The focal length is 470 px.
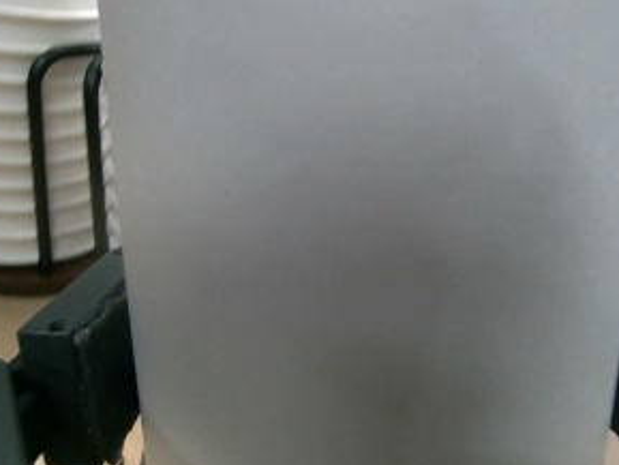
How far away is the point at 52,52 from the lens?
0.673ft

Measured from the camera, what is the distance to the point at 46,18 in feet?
0.665

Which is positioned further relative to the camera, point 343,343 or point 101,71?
point 101,71

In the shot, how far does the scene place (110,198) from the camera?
0.730 ft

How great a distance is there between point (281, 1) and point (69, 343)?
5.1 cm

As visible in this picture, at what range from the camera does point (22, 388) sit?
6.4cm

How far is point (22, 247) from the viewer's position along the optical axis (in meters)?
0.246

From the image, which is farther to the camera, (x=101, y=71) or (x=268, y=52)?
(x=101, y=71)

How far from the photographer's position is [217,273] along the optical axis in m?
0.050

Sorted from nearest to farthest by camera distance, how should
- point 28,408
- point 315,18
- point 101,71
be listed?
point 315,18, point 28,408, point 101,71

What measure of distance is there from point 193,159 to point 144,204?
1.1 cm

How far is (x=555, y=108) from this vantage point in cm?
4.3

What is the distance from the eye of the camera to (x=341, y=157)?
4.3 cm

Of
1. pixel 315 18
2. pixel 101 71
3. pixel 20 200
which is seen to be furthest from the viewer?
pixel 20 200

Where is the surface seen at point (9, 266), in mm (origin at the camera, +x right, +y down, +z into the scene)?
(-161, 18, 252)

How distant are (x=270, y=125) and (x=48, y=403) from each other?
5.2cm

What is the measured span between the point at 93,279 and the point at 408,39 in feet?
0.205

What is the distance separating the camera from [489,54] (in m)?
0.040

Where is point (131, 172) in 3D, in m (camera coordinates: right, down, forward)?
(-0.021, -0.007, 0.054)

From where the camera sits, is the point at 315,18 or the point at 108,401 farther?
the point at 108,401

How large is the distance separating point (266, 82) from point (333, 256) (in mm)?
17

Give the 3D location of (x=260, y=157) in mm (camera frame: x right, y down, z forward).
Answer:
(-5, -7, 45)

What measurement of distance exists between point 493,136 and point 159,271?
39mm
